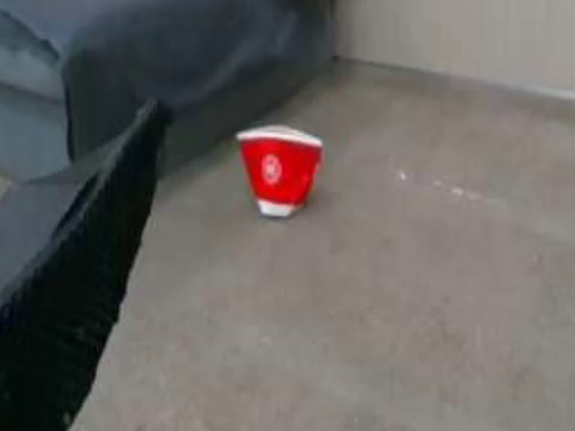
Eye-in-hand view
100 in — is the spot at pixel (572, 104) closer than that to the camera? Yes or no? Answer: yes
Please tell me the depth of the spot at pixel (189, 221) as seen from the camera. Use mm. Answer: Maybe 1040 mm.
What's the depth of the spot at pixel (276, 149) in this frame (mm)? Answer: That's 985 mm.
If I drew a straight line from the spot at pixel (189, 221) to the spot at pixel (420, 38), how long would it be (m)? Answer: I get 0.690 m.
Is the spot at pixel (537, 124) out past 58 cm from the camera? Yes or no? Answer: yes
